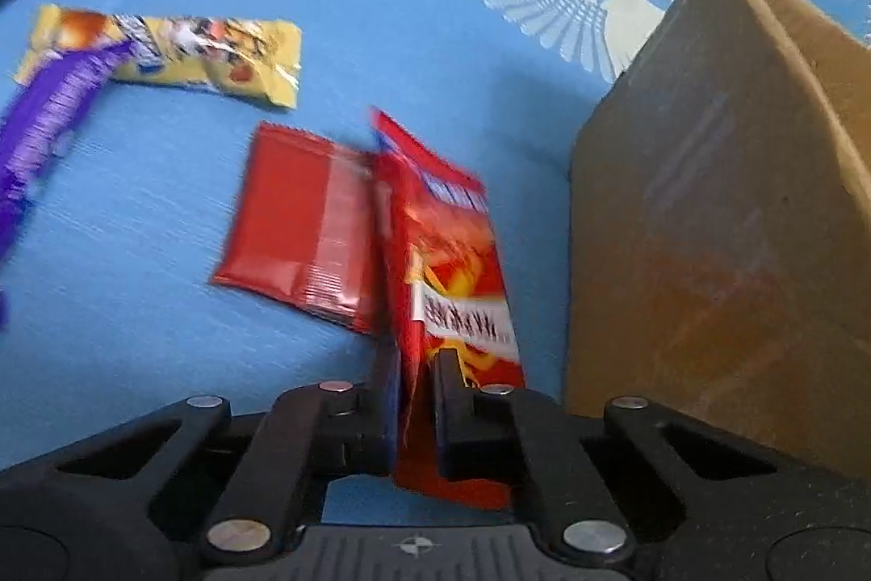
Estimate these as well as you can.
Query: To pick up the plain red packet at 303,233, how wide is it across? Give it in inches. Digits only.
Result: 2.0
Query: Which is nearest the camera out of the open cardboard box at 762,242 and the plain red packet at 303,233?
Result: open cardboard box
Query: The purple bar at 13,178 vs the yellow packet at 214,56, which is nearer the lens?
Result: purple bar
